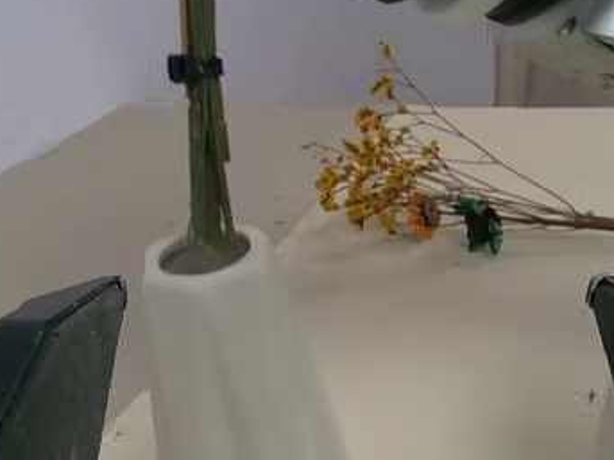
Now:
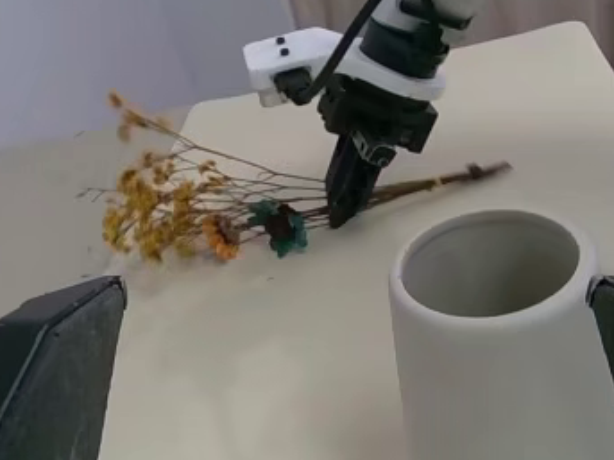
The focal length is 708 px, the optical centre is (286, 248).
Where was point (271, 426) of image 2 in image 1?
[443, 383]
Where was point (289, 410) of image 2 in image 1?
[463, 375]
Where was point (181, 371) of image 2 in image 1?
[364, 320]
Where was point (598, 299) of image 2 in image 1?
on the gripper
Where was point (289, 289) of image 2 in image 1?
[479, 278]
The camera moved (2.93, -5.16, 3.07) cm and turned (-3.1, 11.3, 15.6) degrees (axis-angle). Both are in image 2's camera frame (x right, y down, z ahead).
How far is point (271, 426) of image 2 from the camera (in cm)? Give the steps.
Same point in image 1: (443, 383)
Lens distortion: small
With the camera's turn undone = (443, 383) rotated by (3.1, -11.3, -15.6) degrees = (326, 314)
Parallax in y = 314 - 426 = -112 px
Pixels from centre = 314 - 248 = 66 px
Depth = (focal length * move down - pixels from centre * move ahead) / parallax = (708 * (-5.16) - 66 * 3.07) / (-112) = (-3653.28 - 202.62) / (-112) = -3855.9 / (-112) = 34.4 cm
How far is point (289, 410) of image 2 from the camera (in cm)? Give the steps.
Same point in image 1: (463, 375)
Lens distortion: small
With the camera's turn undone = (463, 375) rotated by (3.1, -11.3, -15.6) degrees = (342, 301)
Parallax in y = 301 - 410 = -109 px
Pixels from centre = 301 - 248 = 53 px
Depth = (focal length * move down - pixels from centre * move ahead) / parallax = (708 * (-5.16) - 53 * 3.07) / (-109) = (-3653.28 - 162.71) / (-109) = -3815.99 / (-109) = 35.0 cm
